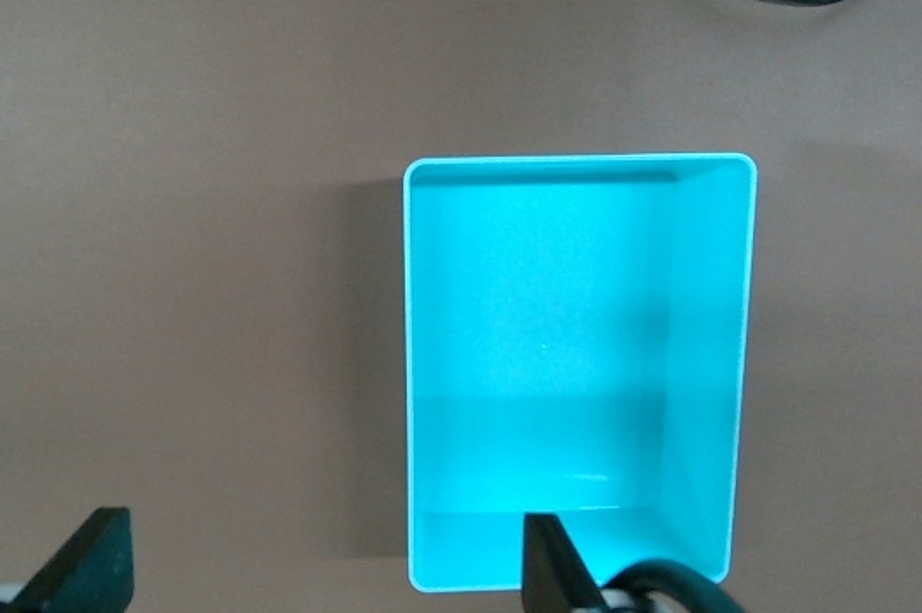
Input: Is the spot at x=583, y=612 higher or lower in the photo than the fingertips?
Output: Lower.
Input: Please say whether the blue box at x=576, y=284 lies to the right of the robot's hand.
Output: Yes.
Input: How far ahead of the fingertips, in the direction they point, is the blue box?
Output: Approx. 40.1 cm.
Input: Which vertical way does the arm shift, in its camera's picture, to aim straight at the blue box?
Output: Up.
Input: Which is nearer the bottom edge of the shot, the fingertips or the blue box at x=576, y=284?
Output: The fingertips.
